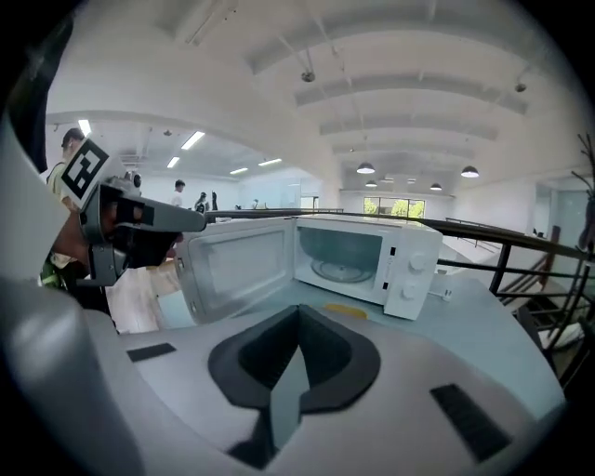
Does the point at <371, 274> appear closer to the camera than the point at <331, 152> in this picture?
Answer: yes
How far into the scene is the point at <236, 245>, counting from the camera?
Answer: 34.2 centimeters
How far off is the point at <339, 234> from whoever took this picture?
Answer: 66.3 centimeters
Could you tell me how far apart the point at <339, 234> and the point at <371, 274> really are?
Answer: 24.6 centimeters
